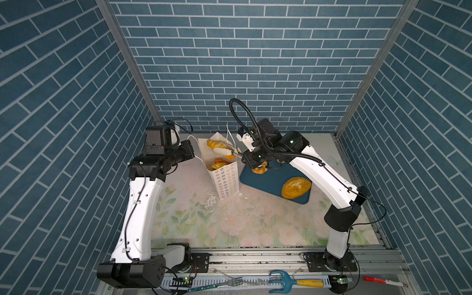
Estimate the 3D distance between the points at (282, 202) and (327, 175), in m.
0.505
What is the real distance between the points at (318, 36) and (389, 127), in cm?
53.0
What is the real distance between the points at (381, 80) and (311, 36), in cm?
41.5
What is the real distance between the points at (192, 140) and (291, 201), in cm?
57.6
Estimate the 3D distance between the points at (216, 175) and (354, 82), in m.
0.901
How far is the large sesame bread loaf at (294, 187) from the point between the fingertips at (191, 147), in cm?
54.6
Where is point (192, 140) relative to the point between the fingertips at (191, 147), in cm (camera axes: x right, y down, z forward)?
-0.5, -2.9, 3.7
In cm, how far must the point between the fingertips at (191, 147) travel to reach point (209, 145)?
10.5
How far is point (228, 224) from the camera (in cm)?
86.0
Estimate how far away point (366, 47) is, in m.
0.858
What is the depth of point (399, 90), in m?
0.786
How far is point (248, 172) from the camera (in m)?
1.035
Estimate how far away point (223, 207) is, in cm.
91.2
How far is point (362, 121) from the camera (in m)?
1.032
